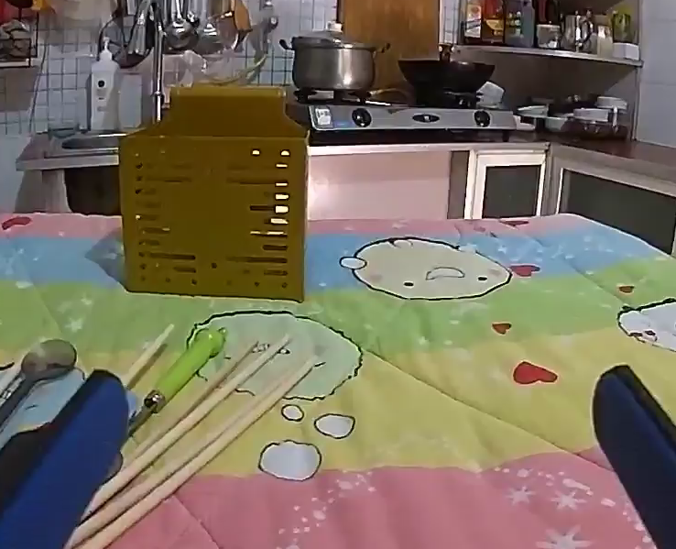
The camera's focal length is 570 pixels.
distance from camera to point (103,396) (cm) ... 9.8
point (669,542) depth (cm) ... 7.2
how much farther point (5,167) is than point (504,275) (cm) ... 106.0
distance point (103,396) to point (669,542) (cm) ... 10.1
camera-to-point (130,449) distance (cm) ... 26.1
